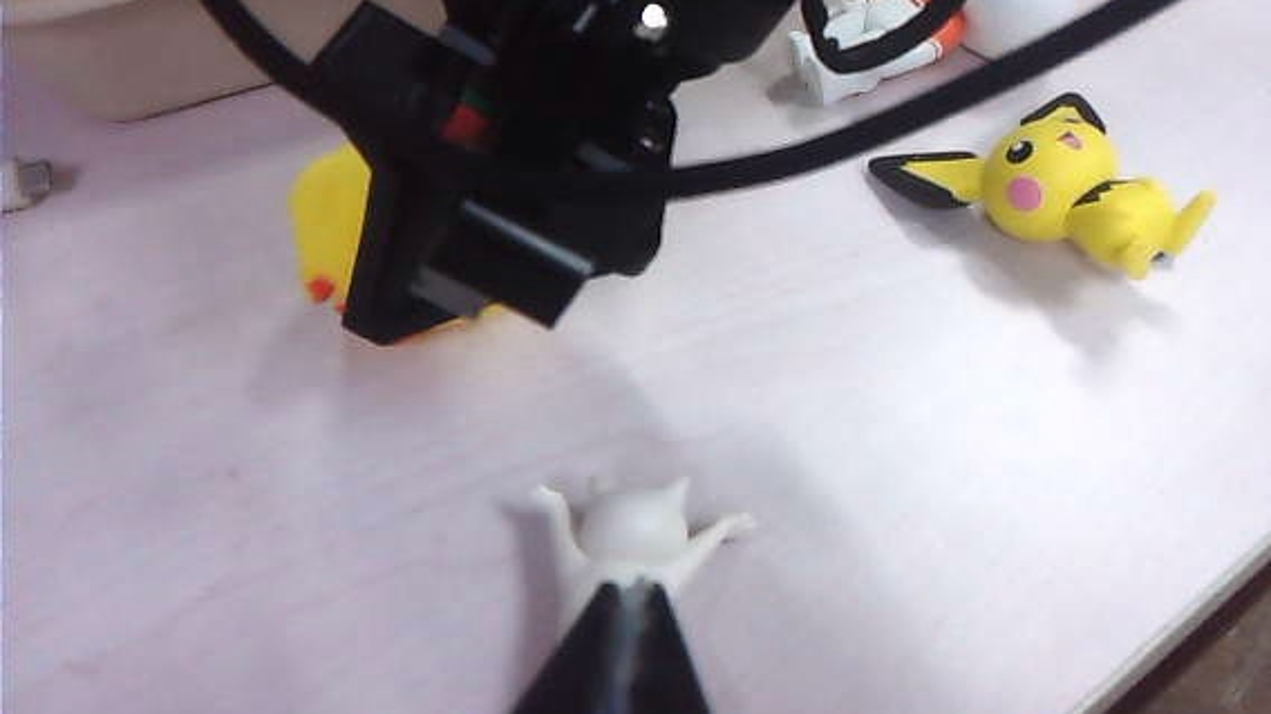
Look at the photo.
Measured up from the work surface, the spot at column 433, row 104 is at 9.2cm.
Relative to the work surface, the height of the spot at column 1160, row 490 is 0.0cm.
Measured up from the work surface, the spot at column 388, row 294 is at 3.5cm.
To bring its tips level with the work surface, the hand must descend 9.1cm.
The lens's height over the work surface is 18.4cm.
